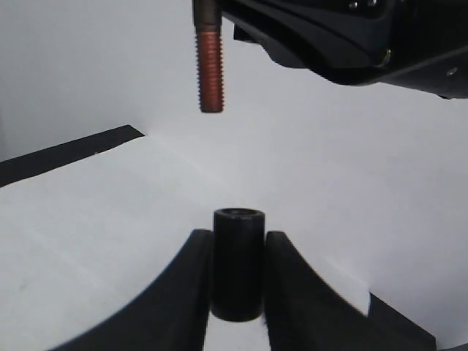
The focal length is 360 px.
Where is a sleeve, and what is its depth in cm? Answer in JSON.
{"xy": [237, 268], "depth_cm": 11.1}
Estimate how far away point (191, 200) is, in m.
0.719
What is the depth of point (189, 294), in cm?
7.8
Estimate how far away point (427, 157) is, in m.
0.615
